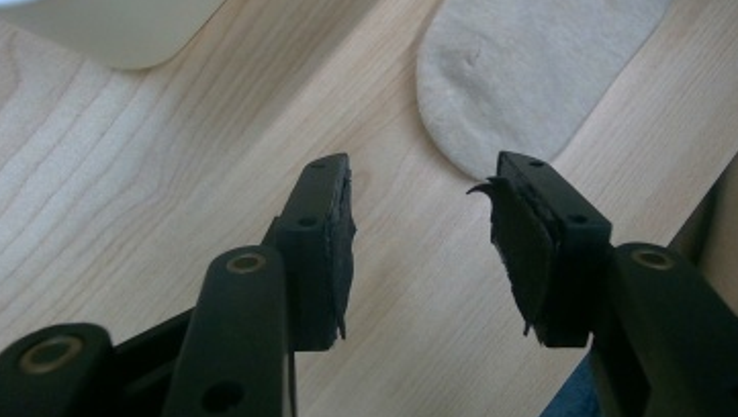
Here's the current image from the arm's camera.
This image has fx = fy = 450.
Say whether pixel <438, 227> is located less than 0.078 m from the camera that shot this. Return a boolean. False
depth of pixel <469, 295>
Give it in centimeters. Roughly 18.7 cm from the viewpoint.
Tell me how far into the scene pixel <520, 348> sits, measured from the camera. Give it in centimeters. The depth is 19.0 cm.
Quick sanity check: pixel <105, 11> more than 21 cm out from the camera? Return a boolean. False
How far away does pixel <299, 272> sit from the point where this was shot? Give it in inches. Its depth is about 3.2 in.
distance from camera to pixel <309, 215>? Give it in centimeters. Somewhere near 8.5 cm.
